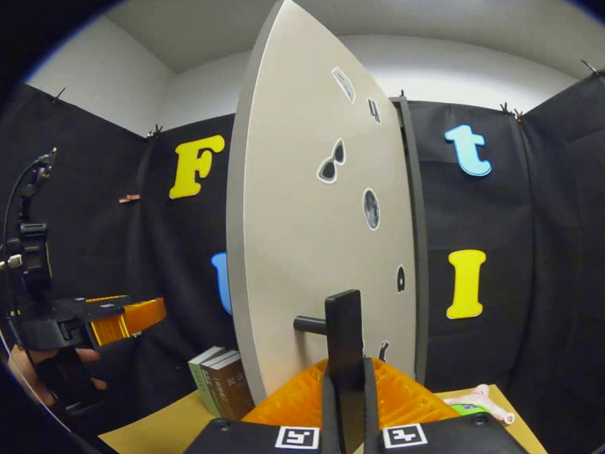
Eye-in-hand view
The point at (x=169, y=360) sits 36.0 in from the camera.
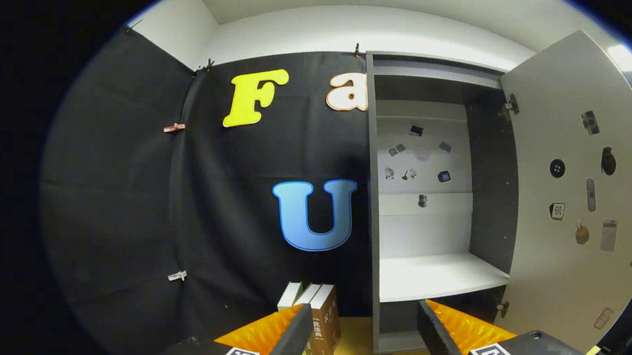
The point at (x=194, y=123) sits 34.2 in from the camera.
